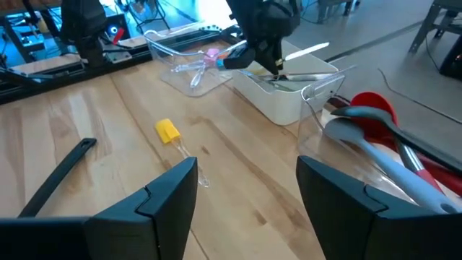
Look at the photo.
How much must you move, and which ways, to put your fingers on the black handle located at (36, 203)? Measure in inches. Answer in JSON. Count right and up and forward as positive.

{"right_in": -10.4, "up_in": -5.7, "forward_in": 6.0}

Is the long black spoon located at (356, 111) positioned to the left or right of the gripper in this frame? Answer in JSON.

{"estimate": "right"}

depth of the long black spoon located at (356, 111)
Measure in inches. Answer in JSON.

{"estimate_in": 14.0}

